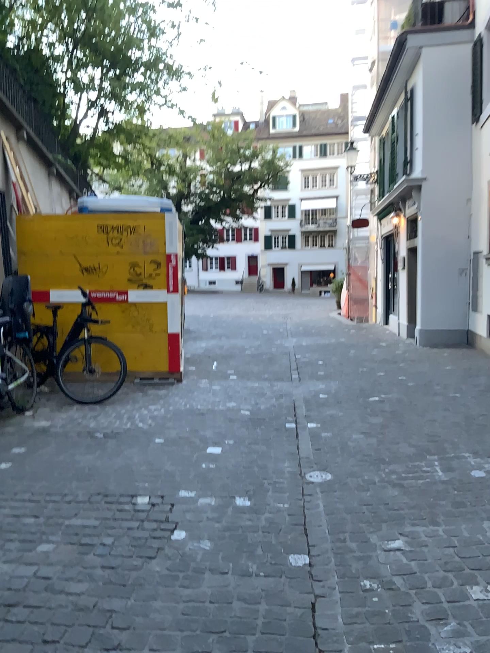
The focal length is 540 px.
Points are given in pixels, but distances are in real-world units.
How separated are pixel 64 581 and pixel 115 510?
0.69 meters

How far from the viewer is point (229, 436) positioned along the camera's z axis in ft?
14.0

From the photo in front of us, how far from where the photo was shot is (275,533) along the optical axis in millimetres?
2707

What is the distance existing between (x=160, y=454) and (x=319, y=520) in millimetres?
1414

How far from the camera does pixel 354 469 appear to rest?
3527mm

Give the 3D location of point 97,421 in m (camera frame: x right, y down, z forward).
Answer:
(-1.26, 0.87, 4.66)

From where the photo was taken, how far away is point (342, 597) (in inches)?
86.1

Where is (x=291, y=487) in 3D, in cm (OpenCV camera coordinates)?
(28, 102, 328)

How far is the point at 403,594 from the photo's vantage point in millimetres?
2164

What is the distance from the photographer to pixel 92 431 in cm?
436

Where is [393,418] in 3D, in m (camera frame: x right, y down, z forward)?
(1.26, 0.84, 4.59)

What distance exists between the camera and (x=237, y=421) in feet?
15.4

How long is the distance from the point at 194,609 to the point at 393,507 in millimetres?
1305

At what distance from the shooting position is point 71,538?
8.65 ft

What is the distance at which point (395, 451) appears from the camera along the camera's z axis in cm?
381

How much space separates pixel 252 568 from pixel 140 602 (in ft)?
1.67
